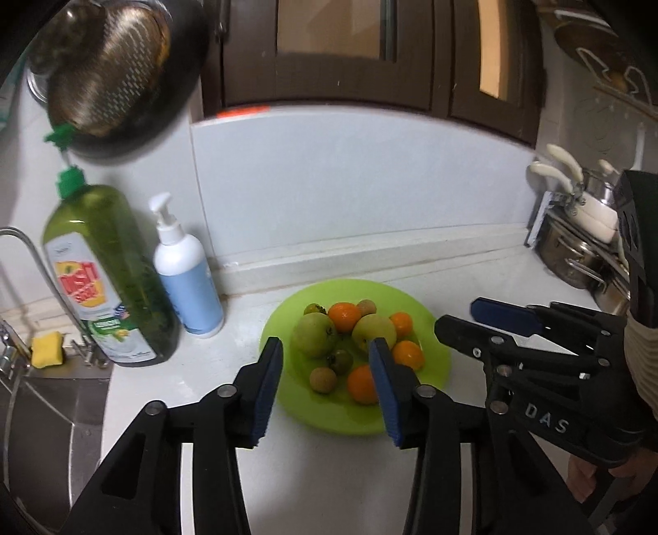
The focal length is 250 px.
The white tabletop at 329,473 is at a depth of 18.2 centimeters.
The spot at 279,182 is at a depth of 30.1 centimeters.
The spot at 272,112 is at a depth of 24.6 centimeters.
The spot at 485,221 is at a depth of 45.2 centimeters.
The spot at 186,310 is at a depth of 26.0 centimeters.
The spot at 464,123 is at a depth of 36.6 centimeters.
